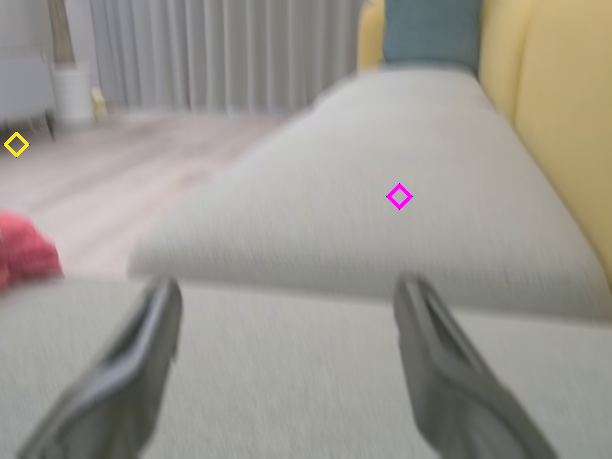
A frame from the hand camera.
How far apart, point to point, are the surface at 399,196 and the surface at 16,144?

112.7 inches.

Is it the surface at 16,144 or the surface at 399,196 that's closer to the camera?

The surface at 399,196.

